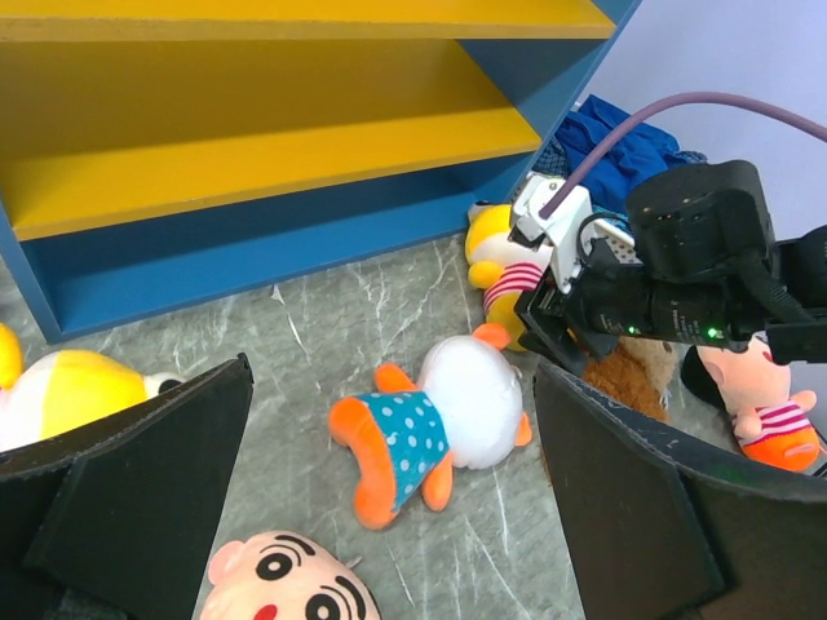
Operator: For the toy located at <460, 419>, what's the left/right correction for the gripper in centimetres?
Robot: 4.5 centimeters to the right.
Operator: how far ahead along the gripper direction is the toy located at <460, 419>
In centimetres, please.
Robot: 12.1 centimeters.
